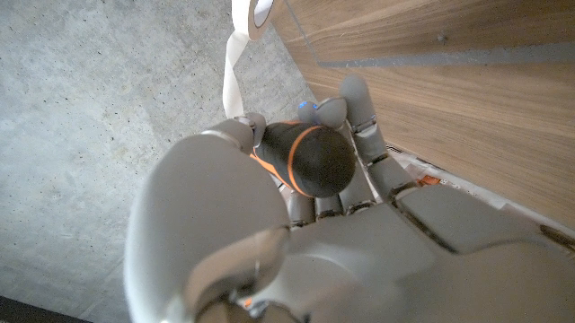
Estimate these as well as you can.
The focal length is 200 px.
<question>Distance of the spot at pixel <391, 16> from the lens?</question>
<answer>12.2 inches</answer>
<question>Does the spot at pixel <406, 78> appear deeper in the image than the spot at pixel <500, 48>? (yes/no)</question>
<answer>Yes</answer>
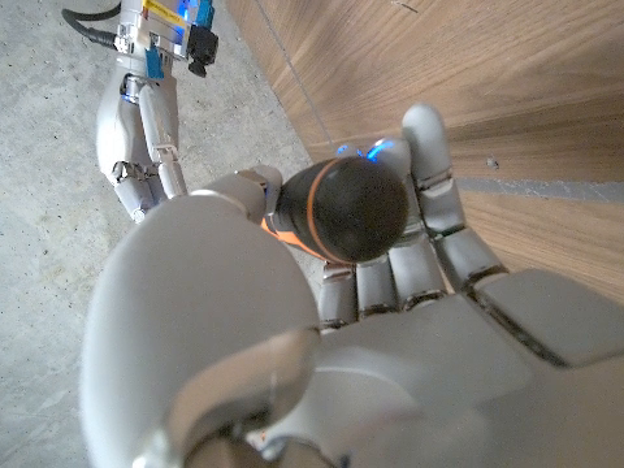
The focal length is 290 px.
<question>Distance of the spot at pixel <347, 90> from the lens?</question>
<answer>19.1 inches</answer>
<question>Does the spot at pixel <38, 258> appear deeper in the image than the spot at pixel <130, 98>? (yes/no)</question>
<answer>Yes</answer>
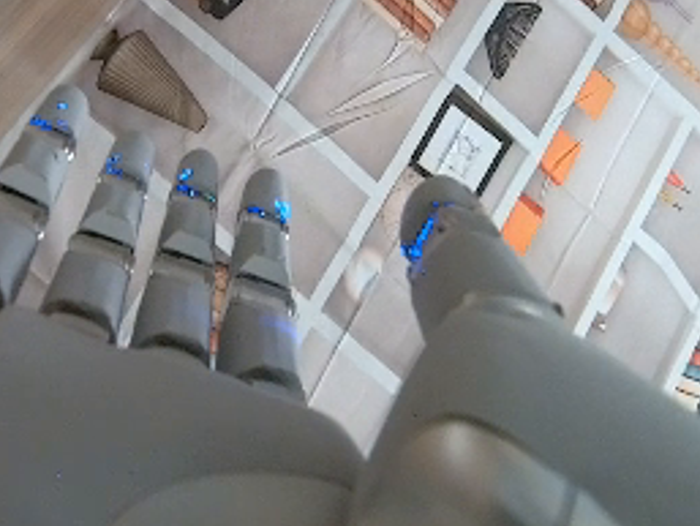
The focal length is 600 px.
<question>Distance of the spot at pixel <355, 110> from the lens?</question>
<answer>27.8 inches</answer>
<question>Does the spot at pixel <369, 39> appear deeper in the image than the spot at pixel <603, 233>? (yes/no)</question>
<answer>No</answer>
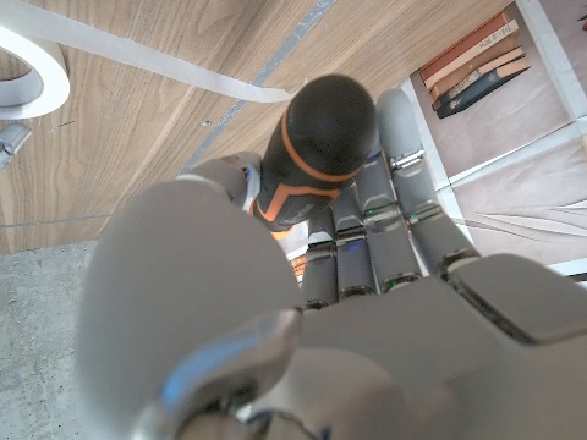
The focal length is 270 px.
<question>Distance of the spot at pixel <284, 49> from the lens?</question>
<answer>13.0 inches</answer>
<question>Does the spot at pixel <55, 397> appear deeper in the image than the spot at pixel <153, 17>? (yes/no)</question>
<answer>Yes</answer>
